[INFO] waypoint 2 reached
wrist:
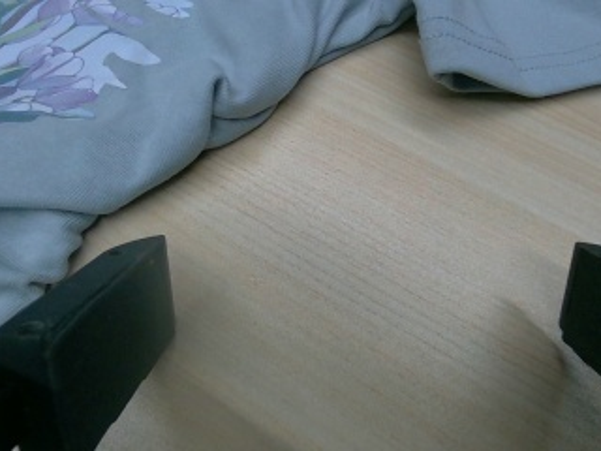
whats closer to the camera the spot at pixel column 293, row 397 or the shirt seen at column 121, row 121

It's the spot at pixel column 293, row 397.

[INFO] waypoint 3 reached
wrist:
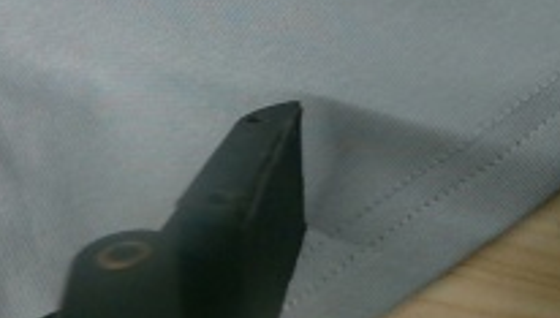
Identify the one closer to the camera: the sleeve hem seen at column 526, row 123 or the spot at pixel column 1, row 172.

The sleeve hem seen at column 526, row 123 sits closer.

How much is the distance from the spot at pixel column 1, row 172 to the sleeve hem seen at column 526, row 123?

I get 4.3in.

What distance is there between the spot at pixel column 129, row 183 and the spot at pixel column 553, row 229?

Around 3.4in.

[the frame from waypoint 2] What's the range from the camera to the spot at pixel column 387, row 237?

4.3in, roughly.

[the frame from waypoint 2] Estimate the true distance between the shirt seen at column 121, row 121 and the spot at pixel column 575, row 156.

Close to 5.4in.

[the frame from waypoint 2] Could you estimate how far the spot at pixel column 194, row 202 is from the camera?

4.5in.

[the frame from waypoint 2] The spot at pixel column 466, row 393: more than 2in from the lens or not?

yes

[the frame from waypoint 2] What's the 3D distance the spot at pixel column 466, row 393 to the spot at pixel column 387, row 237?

1.7in

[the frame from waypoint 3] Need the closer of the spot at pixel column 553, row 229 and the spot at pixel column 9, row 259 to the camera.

The closer one is the spot at pixel column 553, row 229.

